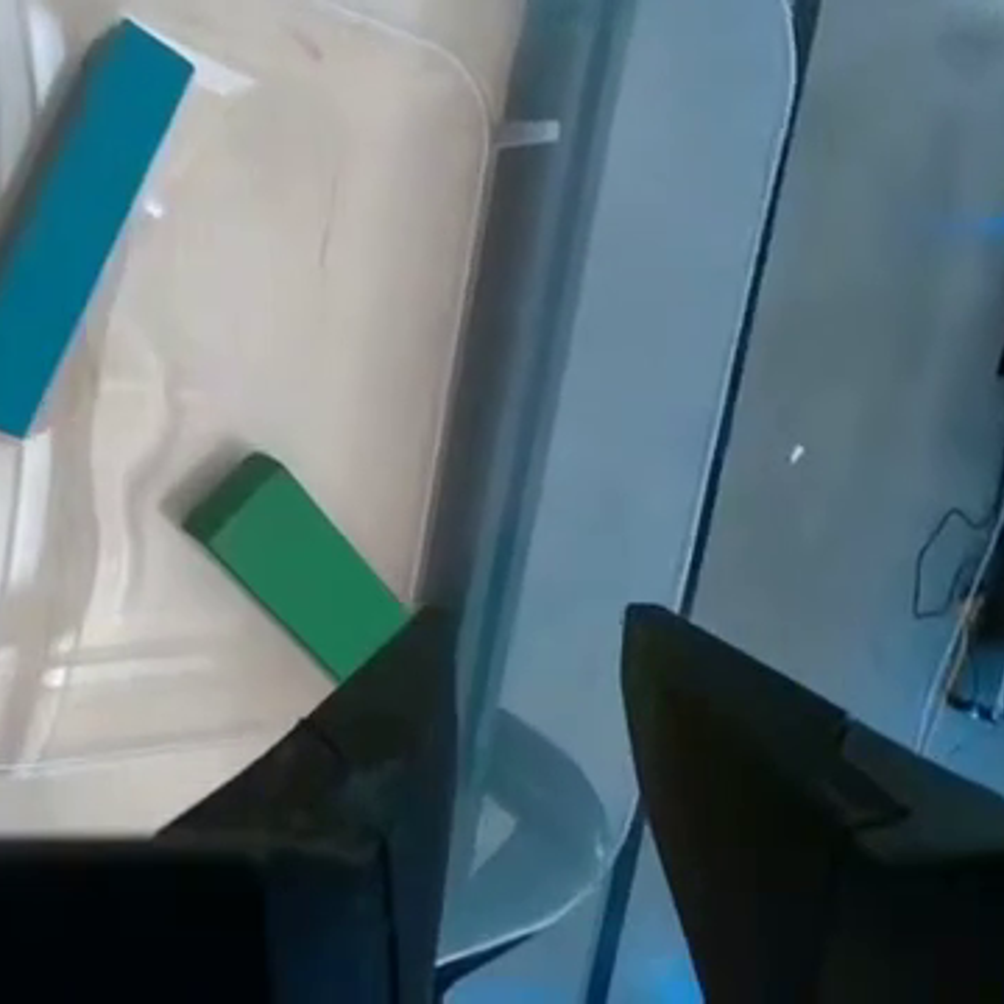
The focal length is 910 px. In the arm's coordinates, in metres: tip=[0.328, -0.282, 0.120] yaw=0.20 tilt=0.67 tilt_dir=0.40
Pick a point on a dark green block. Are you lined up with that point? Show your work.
Dark green block: pixel (260, 525)
Going straight down, the gripper lands at: (163, 487)
Gap right in the picture ≈ 0.014 m
Gap up in the picture ≈ -0.007 m
Picture right, in the arm's axes = (cos(yaw), sin(yaw)) = (cos(0.20), sin(0.20)) = (0.980, 0.199)
Picture up, in the arm's axes = (-sin(yaw), cos(yaw)) = (-0.199, 0.980)
Move = gap right × picture right + gap up × picture up = 0.014 × (0.980, 0.199) + (-0.007) × (-0.199, 0.980) = (0.015, -0.004) m
Target = tip + move = (0.328, -0.282) + (0.015, -0.004) = (0.343, -0.286) m
Length of the move = √(0.015² + (-0.004)²) = 0.016 m
Lined up (within 0.02 m)? 0.016 < 0.02, so yes
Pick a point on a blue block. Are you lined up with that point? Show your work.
Blue block: pixel (87, 177)
Going straight down, the gripper lands at: (163, 487)
Gap right in the picture ≈ -0.020 m
Gap up in the picture ≈ 0.062 m
Picture right, in the arm's axes = (cos(yaw), sin(yaw)) = (cos(0.20), sin(0.20)) = (0.980, 0.199)
Picture up, in the arm's axes = (-sin(yaw), cos(yaw)) = (-0.199, 0.980)
Move = gap right × picture right + gap up × picture up = -0.020 × (0.980, 0.199) + 0.062 × (-0.199, 0.980) = (-0.032, 0.057) m
Target = tip + move = (0.328, -0.282) + (-0.032, 0.057) = (0.296, -0.225) m
Length of the move = √((-0.032)² + 0.057²) = 0.065 m
Lined up (within 0.02 m)? 0.065 ≥ 0.02, so no
